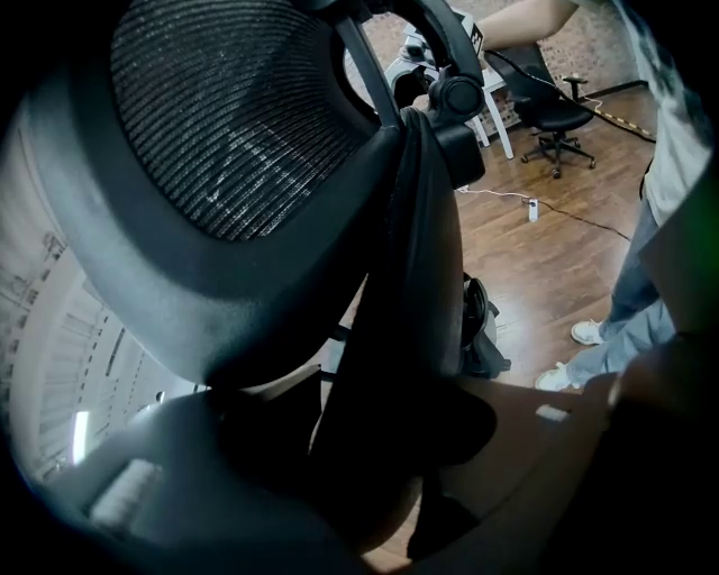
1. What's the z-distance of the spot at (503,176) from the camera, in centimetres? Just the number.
112.9
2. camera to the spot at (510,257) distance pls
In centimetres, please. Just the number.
90.0
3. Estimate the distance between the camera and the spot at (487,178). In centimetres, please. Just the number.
126.0
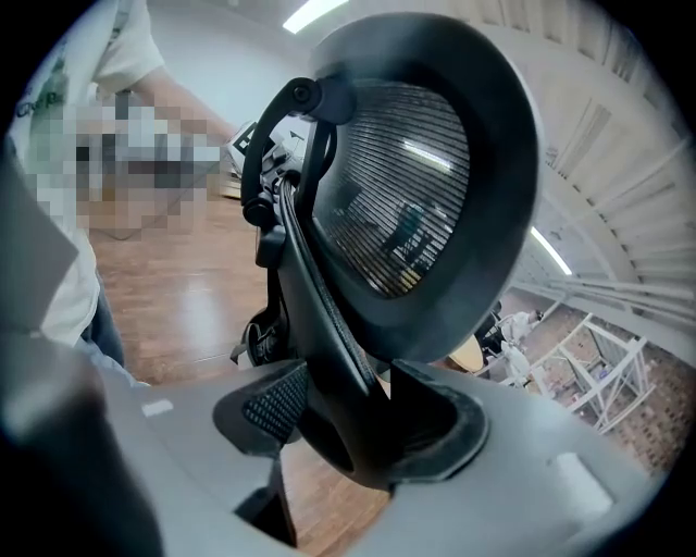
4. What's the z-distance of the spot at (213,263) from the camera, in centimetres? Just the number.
113.8
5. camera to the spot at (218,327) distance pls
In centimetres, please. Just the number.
87.3
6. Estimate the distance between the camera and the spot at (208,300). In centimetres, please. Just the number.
93.5
